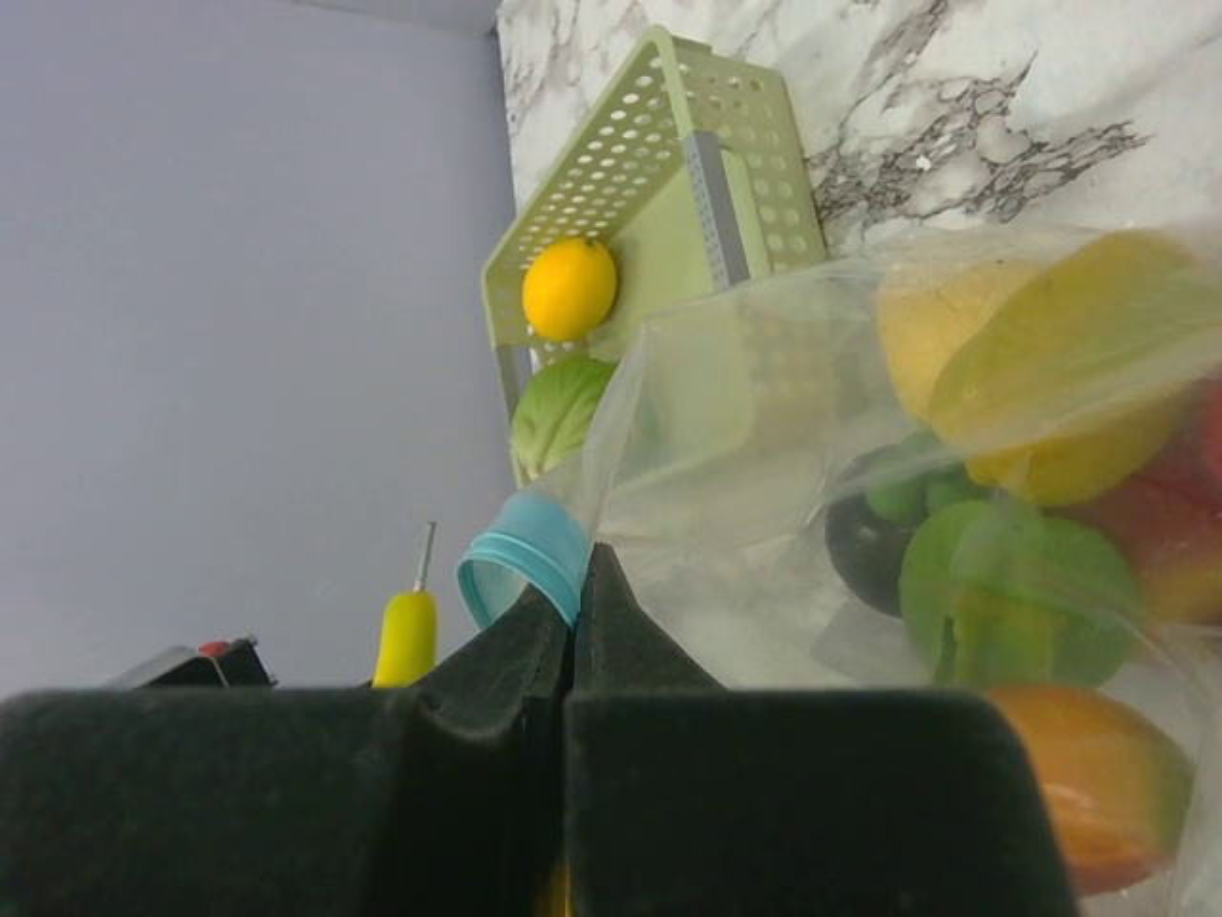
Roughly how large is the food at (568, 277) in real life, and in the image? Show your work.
Physical span ~ 7.5 cm
Edges: (568, 239), (568, 341)
Span in the image = 341 - 239 = 102 px
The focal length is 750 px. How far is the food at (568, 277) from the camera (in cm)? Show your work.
Distance = focal length * physical span / span in the image = 750 * 7.5 / 102 = 55.1 cm
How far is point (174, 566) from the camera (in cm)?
63.5
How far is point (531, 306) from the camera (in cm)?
55.3
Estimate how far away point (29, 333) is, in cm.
59.0
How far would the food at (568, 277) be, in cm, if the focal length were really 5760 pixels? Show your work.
Distance = focal length * physical span / span in the image = 5760 * 7.5 / 102 = 423.5 cm
